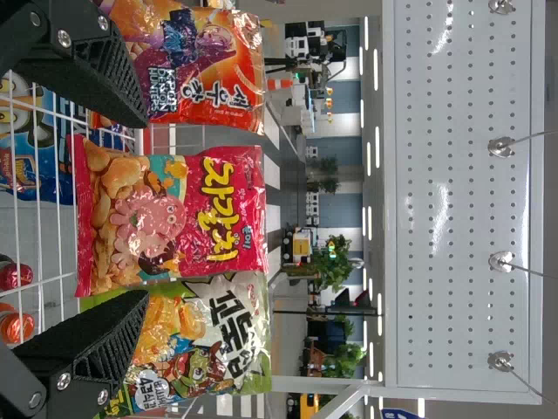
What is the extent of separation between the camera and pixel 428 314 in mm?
437

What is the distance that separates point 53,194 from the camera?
0.44 meters

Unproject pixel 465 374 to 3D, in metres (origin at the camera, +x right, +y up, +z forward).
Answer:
(0.231, -0.212, 0.432)

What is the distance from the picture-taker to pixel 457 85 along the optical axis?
42.6cm

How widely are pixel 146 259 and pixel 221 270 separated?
3.52 inches

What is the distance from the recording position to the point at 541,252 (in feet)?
1.37

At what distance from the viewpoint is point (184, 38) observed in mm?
408

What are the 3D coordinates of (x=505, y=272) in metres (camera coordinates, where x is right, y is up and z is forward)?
(0.276, -0.081, 0.422)

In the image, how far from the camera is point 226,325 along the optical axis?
1.415 ft

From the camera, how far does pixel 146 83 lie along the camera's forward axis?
39.3cm

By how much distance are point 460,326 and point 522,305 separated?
0.08 meters

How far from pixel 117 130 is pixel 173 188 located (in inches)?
5.20

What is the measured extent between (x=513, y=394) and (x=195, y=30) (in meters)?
0.59

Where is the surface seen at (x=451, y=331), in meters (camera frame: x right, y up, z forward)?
(0.214, -0.158, 0.434)

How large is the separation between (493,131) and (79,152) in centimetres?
48.8

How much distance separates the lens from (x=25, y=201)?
0.44m

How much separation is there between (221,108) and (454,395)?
1.545ft

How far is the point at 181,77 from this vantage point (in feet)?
1.34
